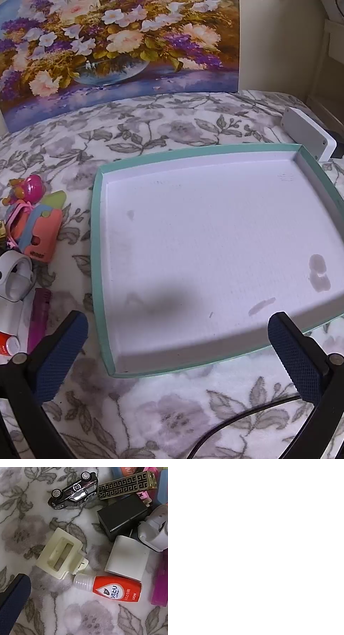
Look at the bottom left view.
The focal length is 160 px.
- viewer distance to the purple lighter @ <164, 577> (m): 0.174
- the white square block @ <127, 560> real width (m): 0.041
